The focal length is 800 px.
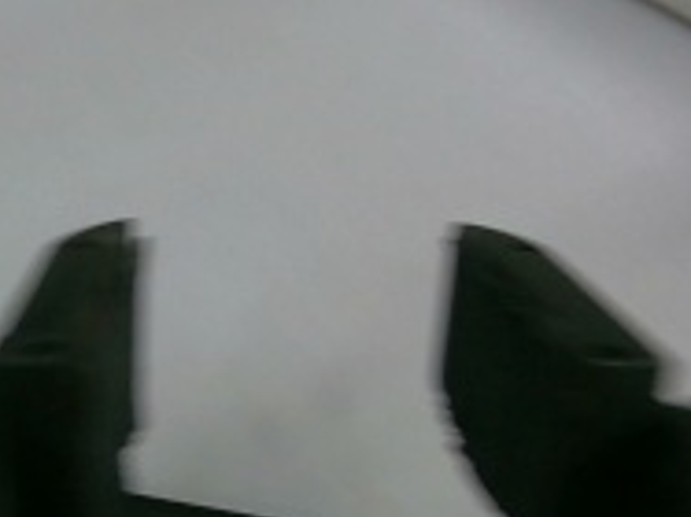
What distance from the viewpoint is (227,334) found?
0.671ft

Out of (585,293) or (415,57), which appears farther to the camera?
(415,57)

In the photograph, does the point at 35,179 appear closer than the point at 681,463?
No

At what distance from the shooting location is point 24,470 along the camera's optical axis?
7.1 cm

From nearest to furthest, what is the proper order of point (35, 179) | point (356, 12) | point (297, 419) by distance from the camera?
point (297, 419)
point (35, 179)
point (356, 12)

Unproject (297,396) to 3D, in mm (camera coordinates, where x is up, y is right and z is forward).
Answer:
(-34, -12, 196)

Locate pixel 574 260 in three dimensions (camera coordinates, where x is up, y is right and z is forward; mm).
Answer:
(-1, 64, 241)

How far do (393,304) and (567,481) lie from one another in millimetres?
139

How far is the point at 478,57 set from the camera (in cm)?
30.1

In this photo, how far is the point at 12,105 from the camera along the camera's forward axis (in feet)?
0.817

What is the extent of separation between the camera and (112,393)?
82 mm

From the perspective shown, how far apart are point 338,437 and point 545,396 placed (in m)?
0.113

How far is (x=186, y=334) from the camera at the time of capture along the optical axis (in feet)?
0.664

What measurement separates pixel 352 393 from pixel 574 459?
122 mm

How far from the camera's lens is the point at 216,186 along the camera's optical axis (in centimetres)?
23.9

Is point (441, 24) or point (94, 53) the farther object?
point (441, 24)

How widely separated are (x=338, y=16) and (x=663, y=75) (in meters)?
0.118

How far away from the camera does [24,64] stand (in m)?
0.263

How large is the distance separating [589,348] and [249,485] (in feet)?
0.379

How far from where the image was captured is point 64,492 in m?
0.073

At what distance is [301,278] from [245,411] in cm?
4.4

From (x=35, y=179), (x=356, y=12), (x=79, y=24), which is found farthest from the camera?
(x=356, y=12)

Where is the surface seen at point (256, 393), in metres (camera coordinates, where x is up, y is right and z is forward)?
(-0.033, -0.022, 0.195)
